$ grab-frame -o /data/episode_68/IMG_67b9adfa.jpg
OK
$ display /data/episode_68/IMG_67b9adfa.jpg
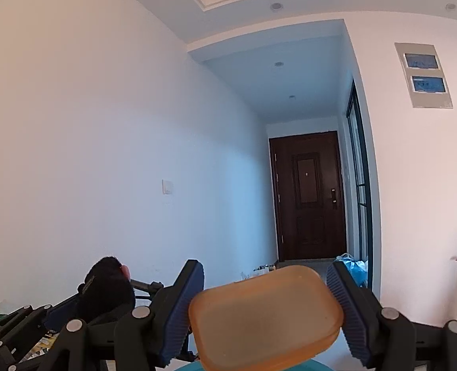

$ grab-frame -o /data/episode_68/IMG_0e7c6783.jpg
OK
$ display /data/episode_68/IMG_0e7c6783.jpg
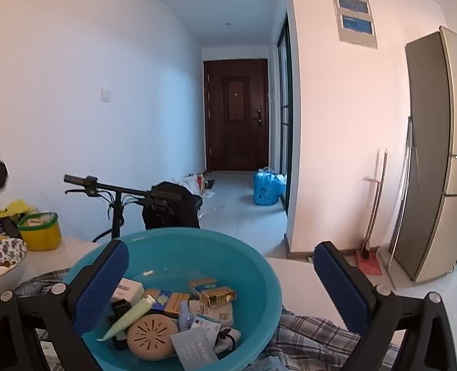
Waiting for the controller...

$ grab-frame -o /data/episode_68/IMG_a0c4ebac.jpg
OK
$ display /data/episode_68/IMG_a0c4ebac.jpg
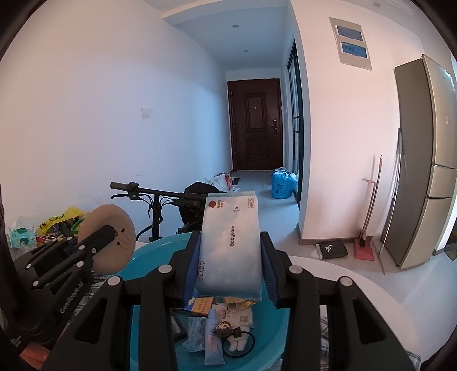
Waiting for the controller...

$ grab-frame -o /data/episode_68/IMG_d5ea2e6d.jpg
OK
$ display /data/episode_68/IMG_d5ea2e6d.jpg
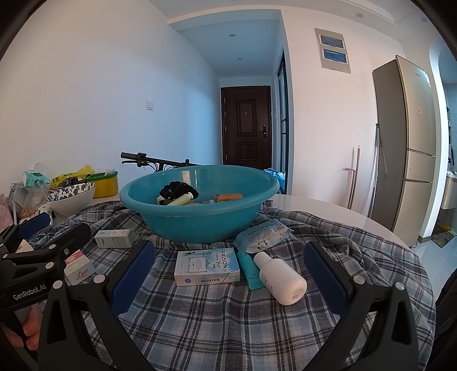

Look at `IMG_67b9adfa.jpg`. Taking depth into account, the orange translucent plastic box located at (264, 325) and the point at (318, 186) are 13.6 ft apart.
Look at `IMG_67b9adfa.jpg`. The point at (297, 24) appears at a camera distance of 4.9 ft.
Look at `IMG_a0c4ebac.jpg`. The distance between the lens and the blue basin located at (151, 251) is 1.2 ft.
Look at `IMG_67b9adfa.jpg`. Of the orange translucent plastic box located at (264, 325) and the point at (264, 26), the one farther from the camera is the point at (264, 26).
